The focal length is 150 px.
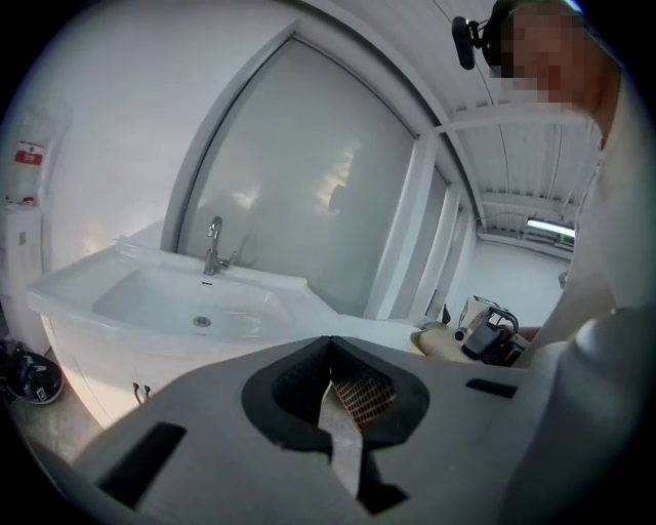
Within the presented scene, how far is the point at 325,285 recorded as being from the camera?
115.9 centimetres

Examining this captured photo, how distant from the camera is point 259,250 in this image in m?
0.86

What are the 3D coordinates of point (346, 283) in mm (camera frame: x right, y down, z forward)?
(152, 191, 1276)

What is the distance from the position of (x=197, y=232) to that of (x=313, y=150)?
0.84 meters

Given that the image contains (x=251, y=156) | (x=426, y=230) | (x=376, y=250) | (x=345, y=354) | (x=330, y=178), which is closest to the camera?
(x=345, y=354)

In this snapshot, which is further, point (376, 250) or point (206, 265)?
point (376, 250)

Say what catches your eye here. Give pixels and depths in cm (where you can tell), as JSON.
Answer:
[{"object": "white rectangular ceramic sink", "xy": [142, 296]}, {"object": "chrome tap", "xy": [211, 252], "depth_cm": 55.4}, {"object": "cream soap dish", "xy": [438, 342]}]

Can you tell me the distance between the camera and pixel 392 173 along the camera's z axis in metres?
1.27

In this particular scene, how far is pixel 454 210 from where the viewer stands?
1819 millimetres

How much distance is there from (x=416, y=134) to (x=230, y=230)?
2.04 m

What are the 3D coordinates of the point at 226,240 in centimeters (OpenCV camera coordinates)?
(-55.8, -11.0, 74.6)

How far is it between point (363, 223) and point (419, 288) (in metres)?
1.47

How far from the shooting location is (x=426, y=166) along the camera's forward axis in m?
1.28

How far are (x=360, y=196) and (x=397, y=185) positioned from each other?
0.52 metres

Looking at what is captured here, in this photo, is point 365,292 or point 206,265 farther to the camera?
point 365,292

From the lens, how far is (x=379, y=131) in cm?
108.9

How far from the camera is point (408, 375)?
5.8cm

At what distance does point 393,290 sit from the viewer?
55.52 inches
